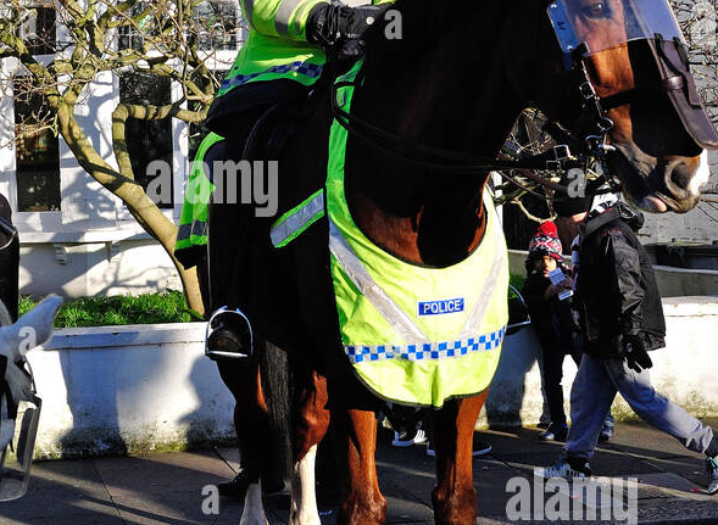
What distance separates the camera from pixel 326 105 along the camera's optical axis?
16.2 ft

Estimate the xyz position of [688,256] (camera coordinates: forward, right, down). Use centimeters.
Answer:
(1407, 332, -7)

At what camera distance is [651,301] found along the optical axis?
305 inches

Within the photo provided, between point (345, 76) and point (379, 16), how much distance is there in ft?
0.91

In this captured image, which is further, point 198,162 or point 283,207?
point 198,162

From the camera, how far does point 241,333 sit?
17.8 ft

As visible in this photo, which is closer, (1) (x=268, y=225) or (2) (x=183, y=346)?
(1) (x=268, y=225)

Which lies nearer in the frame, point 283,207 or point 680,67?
point 680,67

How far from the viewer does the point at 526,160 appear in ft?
13.4

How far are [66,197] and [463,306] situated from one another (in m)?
9.79

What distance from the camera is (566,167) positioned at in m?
3.98

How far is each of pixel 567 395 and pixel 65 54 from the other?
532cm

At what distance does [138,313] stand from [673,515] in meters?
5.50

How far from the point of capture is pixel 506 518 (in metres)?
6.99

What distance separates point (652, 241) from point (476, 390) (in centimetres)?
1110

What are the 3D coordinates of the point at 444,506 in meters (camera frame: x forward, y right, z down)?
(4.85, 0.30, 0.87)

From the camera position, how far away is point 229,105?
578 cm

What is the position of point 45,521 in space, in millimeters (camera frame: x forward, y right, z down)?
(7038, -1669, 1388)

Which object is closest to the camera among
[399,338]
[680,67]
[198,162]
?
[680,67]

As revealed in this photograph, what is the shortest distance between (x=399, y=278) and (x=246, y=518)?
222 centimetres

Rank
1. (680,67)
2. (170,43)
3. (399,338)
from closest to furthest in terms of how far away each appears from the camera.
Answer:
1. (680,67)
2. (399,338)
3. (170,43)

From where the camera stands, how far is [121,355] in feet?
28.4

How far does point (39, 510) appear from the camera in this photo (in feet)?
23.9
